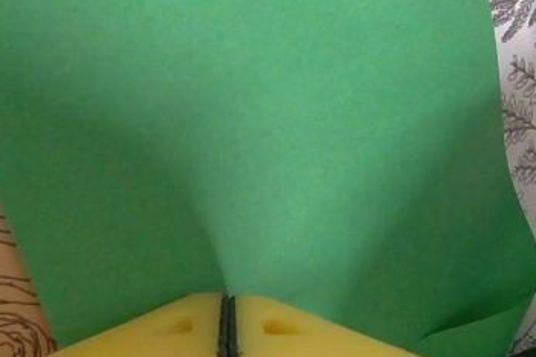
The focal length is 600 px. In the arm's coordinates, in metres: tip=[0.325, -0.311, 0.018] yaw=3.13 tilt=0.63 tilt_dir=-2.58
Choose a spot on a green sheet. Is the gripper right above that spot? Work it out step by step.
Green sheet: pixel (211, 43)
Going straight down, the gripper lands at: (222, 318)
Offset right in the image ≈ -0.003 m
Offset up in the image ≈ 0.044 m
Image right, in the arm's axes = (cos(yaw), sin(yaw)) = (cos(3.13), sin(3.13)) = (-1.000, 0.012)
Image up, in the arm's axes = (-sin(yaw), cos(yaw)) = (-0.012, -1.000)
Move = offset right × image right + offset up × image up = -0.003 × (-1.000, 0.012) + 0.044 × (-0.012, -1.000) = (0.002, -0.044) m
Target = tip + move = (0.325, -0.311) + (0.002, -0.044) = (0.327, -0.355) m
Length of the move = √(0.002² + (-0.044)²) = 0.044 m
Lined up (within 0.02 m)? 0.044 ≥ 0.02, so no
